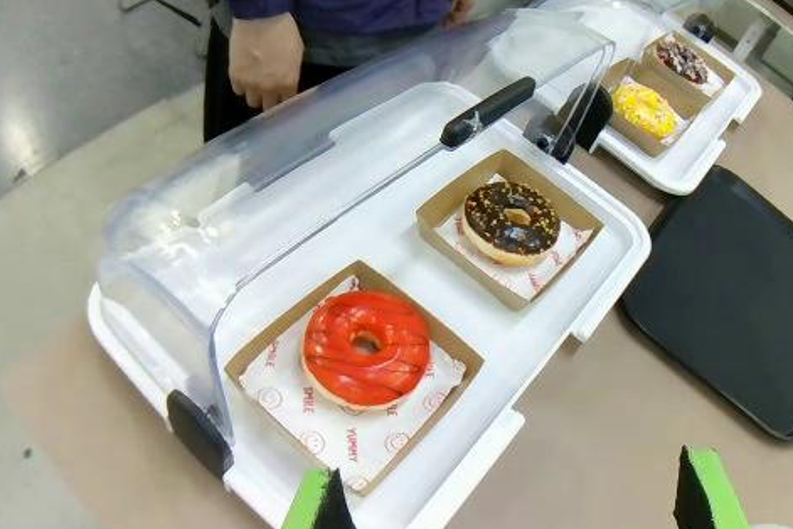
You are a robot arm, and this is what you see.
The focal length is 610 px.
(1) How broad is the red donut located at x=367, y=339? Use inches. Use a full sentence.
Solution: A gripper closing on the red donut located at x=367, y=339 needs an opening of about 3.6 inches.
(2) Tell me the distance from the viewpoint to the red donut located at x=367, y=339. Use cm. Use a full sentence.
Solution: The red donut located at x=367, y=339 is at a depth of 44.3 centimetres.
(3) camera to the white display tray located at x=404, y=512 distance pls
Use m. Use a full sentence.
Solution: In camera coordinates, the white display tray located at x=404, y=512 has a depth of 0.401 metres.
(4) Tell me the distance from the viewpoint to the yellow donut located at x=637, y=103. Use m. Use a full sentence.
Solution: The yellow donut located at x=637, y=103 has a depth from the camera of 0.738 metres.
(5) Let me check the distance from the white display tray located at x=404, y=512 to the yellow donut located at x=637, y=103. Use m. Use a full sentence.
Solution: The actual distance between the white display tray located at x=404, y=512 and the yellow donut located at x=637, y=103 is close to 0.576 metres.
